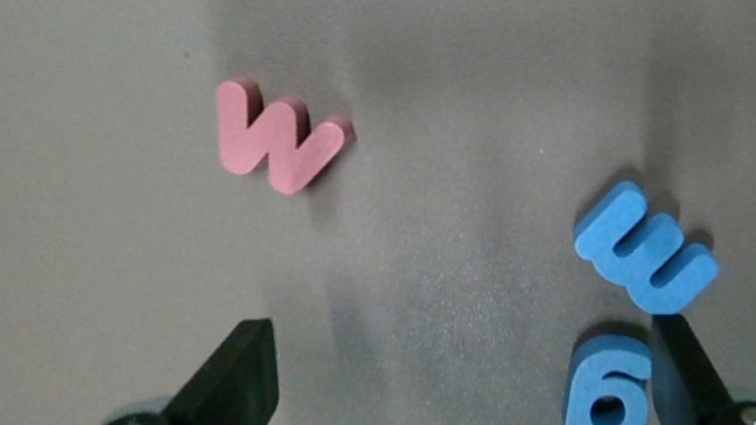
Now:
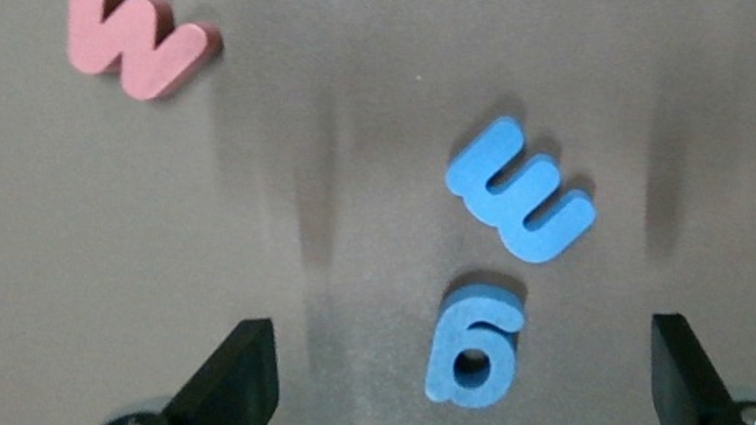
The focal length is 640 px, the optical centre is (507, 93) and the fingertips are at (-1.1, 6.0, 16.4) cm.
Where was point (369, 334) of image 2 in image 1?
[507, 385]
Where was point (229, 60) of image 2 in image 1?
[364, 150]
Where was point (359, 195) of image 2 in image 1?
[492, 262]
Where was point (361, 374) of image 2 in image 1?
[501, 421]
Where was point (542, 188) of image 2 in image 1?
[667, 248]
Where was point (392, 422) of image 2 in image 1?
out of view
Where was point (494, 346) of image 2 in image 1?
[628, 393]
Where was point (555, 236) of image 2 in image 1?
[681, 291]
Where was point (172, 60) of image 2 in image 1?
[313, 157]
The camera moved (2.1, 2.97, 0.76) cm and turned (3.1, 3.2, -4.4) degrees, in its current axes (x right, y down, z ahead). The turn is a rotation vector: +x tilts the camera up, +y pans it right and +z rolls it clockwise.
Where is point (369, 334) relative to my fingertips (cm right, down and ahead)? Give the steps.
In image 1: (507, 385)
Lens distortion: small
Corrected for the turn = (507, 385) rotated by (-3.1, -3.2, 4.4) degrees = (446, 426)
Parallax in y = 426 − 334 = 92 px
Pixels from centre = 426 − 93 = 333 px
Depth = (focal length × move down − pixels from centre × move ahead) ÷ parallax = (640 × 2.97 − 333 × 0.76) ÷ 92 = (1900.8 − 253.08) ÷ 92 = 1647.72 ÷ 92 = 17.9 cm
Right of the camera = (x − centre x) × depth ÷ focal length = (369 − 507) × 17.9 ÷ 640 = -3.9 cm
Down from the camera = (y − centre y) × depth ÷ focal length = (334 − 93) × 17.9 ÷ 640 = 6.7 cm
Offset = (right, down, depth) − fingertips = (-3.9, 6.7, 17.9) − (-1.1, 6.0, 16.4) = (-2.8, 0.7, 1.5) cm
Would closing now pinch that exact spot? maybe
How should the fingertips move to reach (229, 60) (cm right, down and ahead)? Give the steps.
In image 1: (364, 150)
Lens distortion: small
Corrected for the turn = (364, 150) rotated by (-3.1, -3.2, 4.4) degrees = (320, 173)
Parallax in y = 173 − 60 = 113 px
Pixels from centre = 173 − 93 = 80 px
Depth = (focal length × move down − pixels from centre × move ahead) ÷ parallax = (640 × 2.97 − 80 × 0.76) ÷ 113 = (1900.8 − 60.8) ÷ 113 = 1840 ÷ 113 = 16.3 cm
Right of the camera = (x − centre x) × depth ÷ focal length = (229 − 507) × 16.3 ÷ 640 = -7.1 cm
Down from the camera = (y − centre y) × depth ÷ focal length = (60 − 93) × 16.3 ÷ 640 = -0.8 cm
Offset = (right, down, depth) − fingertips = (-7.1, -0.8, 16.3) − (-1.1, 6.0, 16.4) = (-6.0, -6.8, -0.1) cm
Would closing now pinch that exact spot? no
